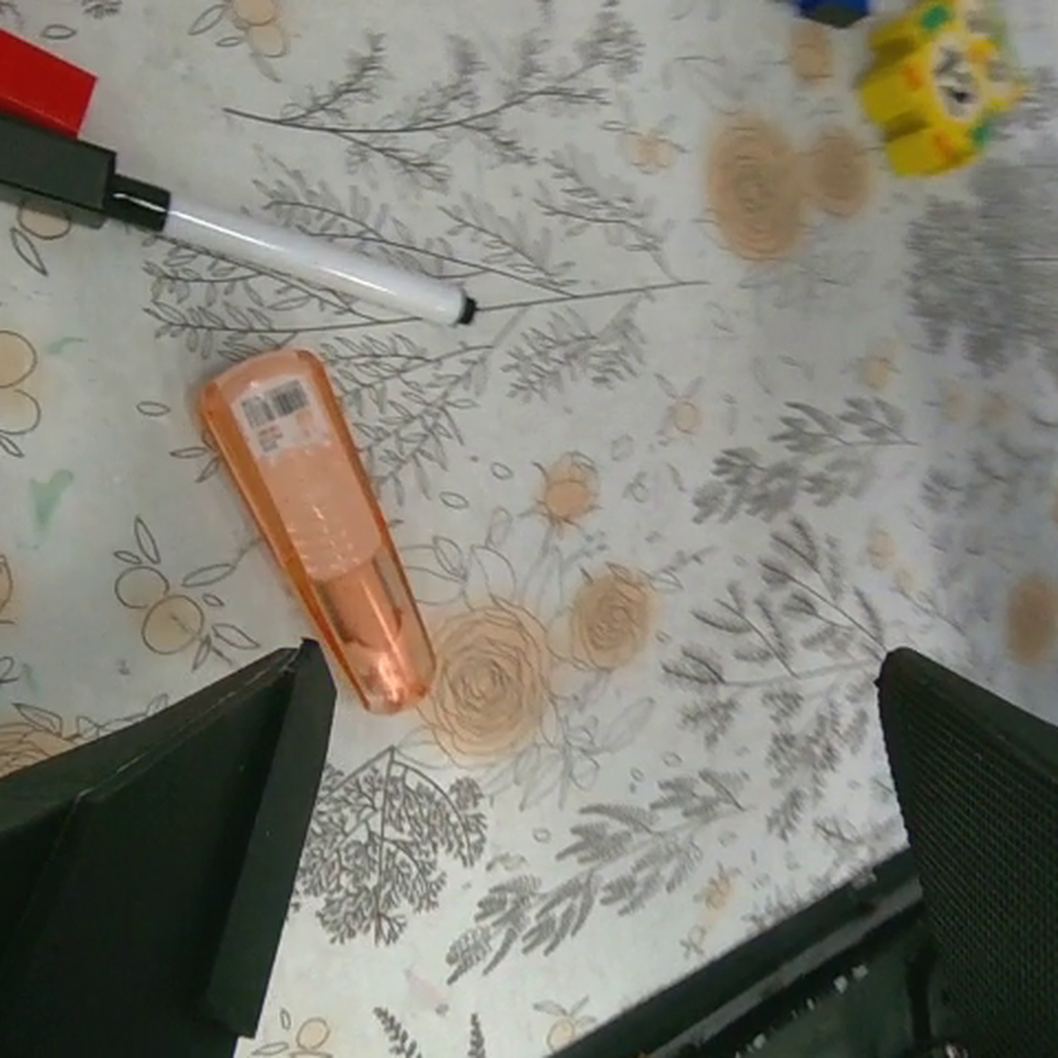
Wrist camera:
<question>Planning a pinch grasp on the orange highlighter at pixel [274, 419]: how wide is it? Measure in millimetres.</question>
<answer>Something like 24 millimetres.</answer>
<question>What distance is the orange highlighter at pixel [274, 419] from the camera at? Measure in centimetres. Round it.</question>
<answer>That's 20 centimetres.</answer>
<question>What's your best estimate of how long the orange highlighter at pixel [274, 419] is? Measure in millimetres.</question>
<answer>That's around 83 millimetres.</answer>
